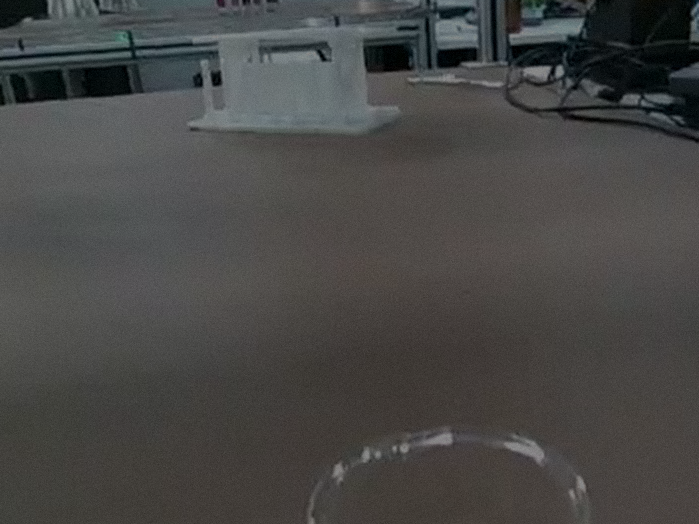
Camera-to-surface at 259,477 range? ~0.248 m
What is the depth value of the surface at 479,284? ~0.386 m
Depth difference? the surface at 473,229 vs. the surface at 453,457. ~0.235 m
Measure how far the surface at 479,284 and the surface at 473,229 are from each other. ~0.092 m
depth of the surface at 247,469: ~0.252 m
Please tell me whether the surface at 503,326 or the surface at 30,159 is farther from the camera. the surface at 30,159
